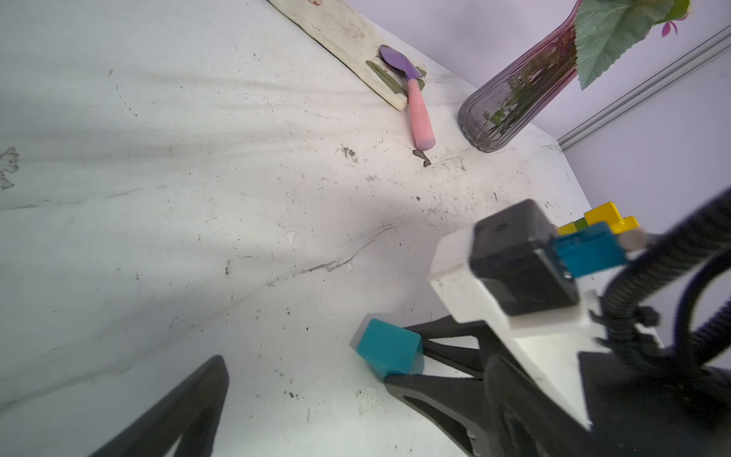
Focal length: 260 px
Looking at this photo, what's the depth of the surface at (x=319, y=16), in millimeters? 361 millimeters
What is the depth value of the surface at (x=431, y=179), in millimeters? 347 millimeters
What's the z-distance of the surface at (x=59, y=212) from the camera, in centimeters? 14.8 centimeters
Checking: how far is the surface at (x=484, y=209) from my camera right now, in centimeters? 38.5 centimeters
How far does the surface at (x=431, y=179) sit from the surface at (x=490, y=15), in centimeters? 37.5 centimeters
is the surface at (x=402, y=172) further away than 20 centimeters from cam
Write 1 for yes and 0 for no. 1
